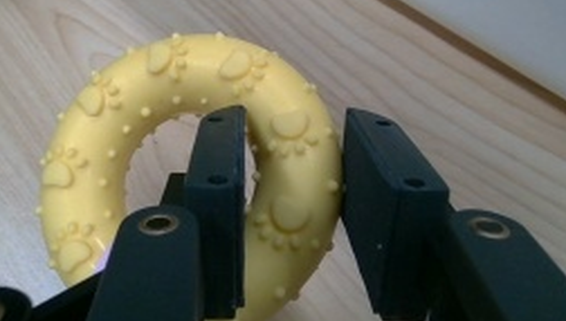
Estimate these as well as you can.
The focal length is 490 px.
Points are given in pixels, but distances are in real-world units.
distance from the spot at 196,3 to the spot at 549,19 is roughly 13 cm
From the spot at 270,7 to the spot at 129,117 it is 11 cm.
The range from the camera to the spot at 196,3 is 20 cm.
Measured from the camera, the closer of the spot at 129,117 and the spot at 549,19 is the spot at 129,117.
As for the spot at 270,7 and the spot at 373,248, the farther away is the spot at 270,7.
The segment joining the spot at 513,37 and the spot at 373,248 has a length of 11 cm.
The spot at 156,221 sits 7 cm from the camera.
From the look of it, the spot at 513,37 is 16 cm from the camera.
